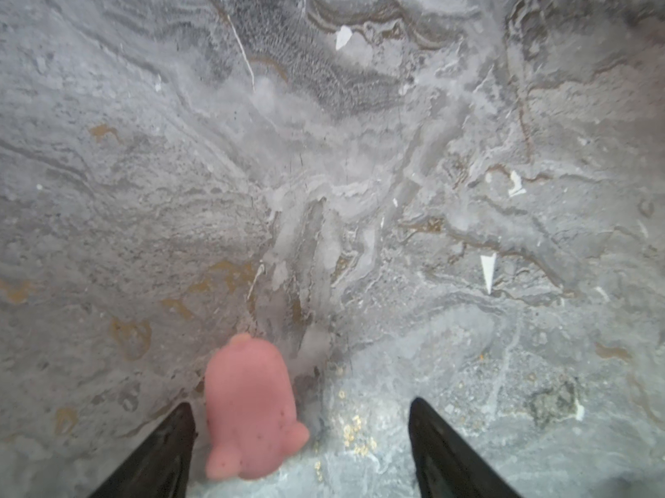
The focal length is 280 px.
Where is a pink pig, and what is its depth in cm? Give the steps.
Pixel: (257, 433)
Edge pixels: (206, 407), (295, 406)
Size in the image = √((295 - 206)² + (407 - 406)²) = 89 px
Real size ≈ 3.0 cm
Distance = focal length × real size / size in the image = 280 × 3.0 / 89 = 9.4 cm
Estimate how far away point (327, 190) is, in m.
0.127
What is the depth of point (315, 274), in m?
0.123
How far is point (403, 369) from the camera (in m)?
0.130
